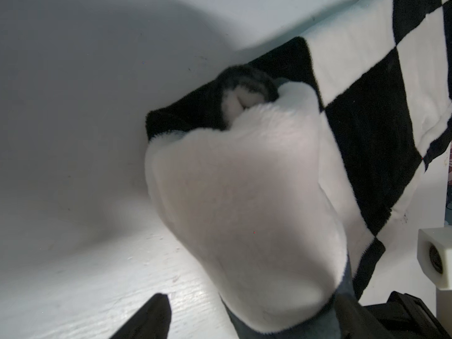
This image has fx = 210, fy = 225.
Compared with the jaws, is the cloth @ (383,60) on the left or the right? right
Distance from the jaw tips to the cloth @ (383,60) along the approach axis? 20.6 centimeters
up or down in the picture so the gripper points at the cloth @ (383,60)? up
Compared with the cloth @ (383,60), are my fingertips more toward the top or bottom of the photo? bottom
